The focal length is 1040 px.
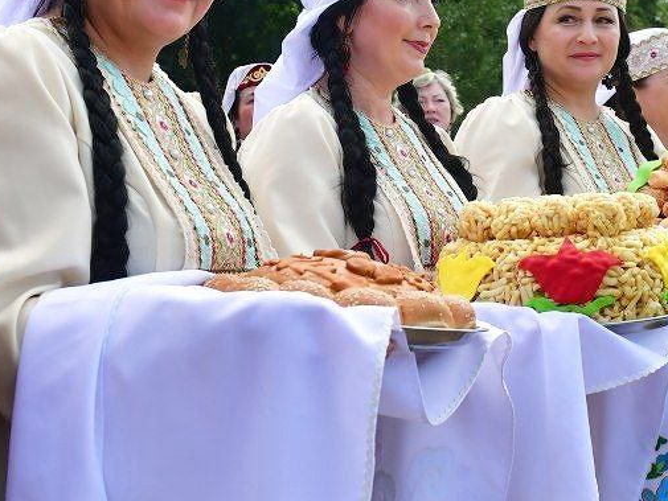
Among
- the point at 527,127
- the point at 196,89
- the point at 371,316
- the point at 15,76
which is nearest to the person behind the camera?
the point at 371,316

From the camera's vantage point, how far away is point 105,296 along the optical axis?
64.8 inches

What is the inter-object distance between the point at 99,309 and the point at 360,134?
1428 millimetres

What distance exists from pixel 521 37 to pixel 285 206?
1.73 metres

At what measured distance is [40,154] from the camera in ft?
6.21

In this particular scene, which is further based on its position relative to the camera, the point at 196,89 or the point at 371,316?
the point at 196,89

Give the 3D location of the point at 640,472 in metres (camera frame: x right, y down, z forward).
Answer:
(0.72, 0.52, 2.43)

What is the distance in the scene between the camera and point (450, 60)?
17831mm

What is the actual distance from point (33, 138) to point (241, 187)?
2.10 feet

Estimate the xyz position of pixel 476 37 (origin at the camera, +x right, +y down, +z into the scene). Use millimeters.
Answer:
(2462, -3656, 17885)

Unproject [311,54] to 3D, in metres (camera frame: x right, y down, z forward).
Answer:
(-0.07, -0.60, 3.19)

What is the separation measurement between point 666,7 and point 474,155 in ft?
55.6

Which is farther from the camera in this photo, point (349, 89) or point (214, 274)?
point (349, 89)

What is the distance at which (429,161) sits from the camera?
3.21 metres

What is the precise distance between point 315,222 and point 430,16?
33.0 inches

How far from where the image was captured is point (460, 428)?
73.1 inches

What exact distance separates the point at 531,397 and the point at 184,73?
1.40m

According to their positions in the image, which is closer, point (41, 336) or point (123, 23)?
point (41, 336)

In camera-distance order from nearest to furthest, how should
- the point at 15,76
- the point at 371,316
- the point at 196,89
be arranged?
the point at 371,316 → the point at 15,76 → the point at 196,89

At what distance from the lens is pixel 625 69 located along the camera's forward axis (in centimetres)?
419

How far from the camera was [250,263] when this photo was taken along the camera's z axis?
2246mm

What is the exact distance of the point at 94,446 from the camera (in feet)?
5.18

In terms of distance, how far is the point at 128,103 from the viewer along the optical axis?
2.21 meters
